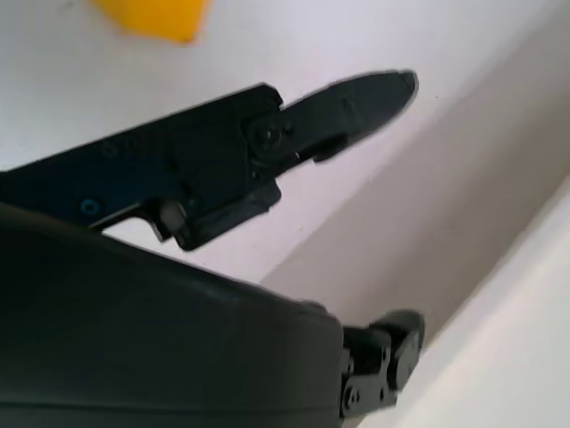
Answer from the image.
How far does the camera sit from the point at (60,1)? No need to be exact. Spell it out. Twenty-three centimetres.
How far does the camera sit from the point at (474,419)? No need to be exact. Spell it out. Fifty centimetres.
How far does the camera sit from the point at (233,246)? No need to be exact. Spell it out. Fifty-four centimetres.
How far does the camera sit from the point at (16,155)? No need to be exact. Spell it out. Twenty-seven centimetres.
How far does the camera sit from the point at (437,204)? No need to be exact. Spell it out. Seventy centimetres.
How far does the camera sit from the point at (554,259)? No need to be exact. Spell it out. Fifty-six centimetres.
